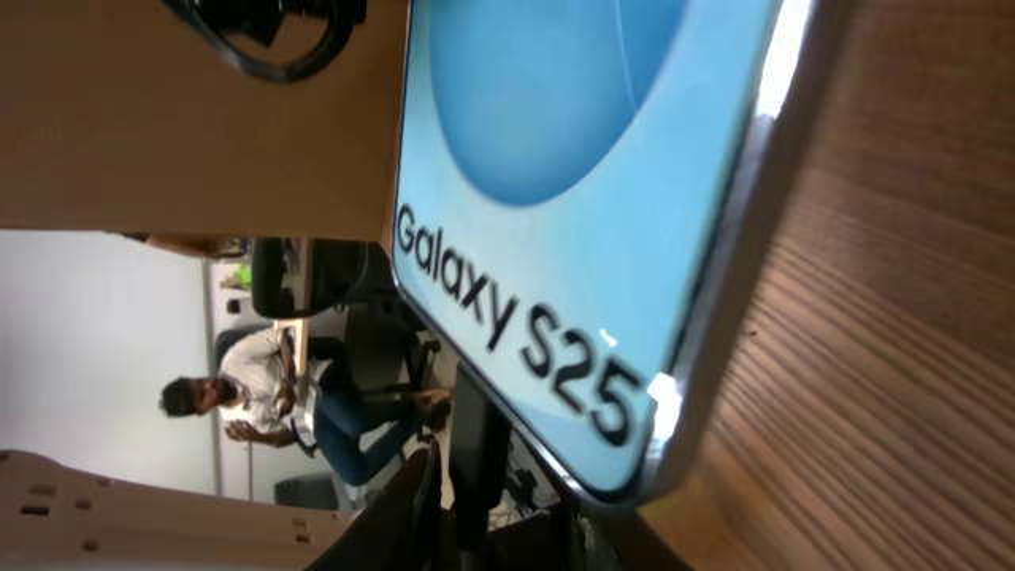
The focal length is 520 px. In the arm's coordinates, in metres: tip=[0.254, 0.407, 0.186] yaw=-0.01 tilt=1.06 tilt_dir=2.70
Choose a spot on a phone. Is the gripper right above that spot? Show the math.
Phone: pixel (605, 124)
Where the gripper would land: (934, 360)
Gap right in the image ≈ 0.040 m (measured in the arm's xy plane; from this camera angle, the point appears left of the landing spot)
Gap up in the image ≈ 0.052 m
Image right, in the arm's axes = (cos(yaw), sin(yaw)) = (cos(-0.01), sin(-0.01)) = (1.000, -0.010)
Image up, in the arm's axes = (-sin(yaw), cos(yaw)) = (0.010, 1.000)
Move = gap right * image right + gap up * image up = 0.040 * (1.000, -0.010) + 0.052 * (0.010, 1.000) = (0.041, 0.052) m
Goal = tip + move = (0.254, 0.407) + (0.041, 0.052) = (0.295, 0.459) m
Length of the move = sqrt(0.041^2 + 0.052^2) = 0.066 m
Lined up (within 0.02 m)? 0.066 >= 0.02, so no
